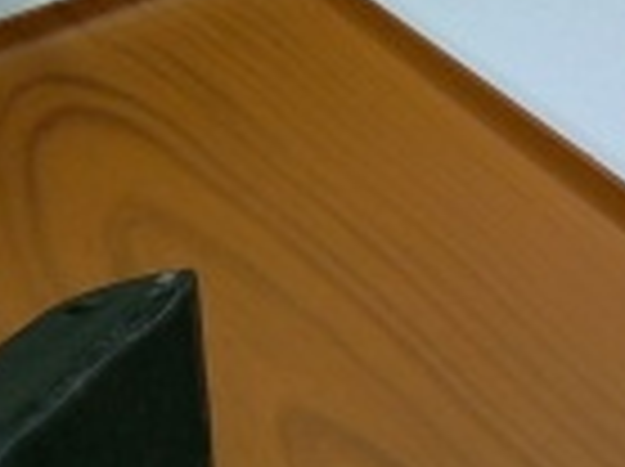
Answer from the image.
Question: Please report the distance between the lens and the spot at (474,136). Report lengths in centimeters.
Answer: About 33.2 centimeters

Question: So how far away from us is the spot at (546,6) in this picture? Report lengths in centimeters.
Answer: About 39.4 centimeters

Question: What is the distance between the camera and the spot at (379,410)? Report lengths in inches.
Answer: About 10.1 inches

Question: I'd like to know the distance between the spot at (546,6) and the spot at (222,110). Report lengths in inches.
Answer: About 5.4 inches

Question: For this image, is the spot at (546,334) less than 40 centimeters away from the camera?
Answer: Yes

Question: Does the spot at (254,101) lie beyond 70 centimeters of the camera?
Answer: No

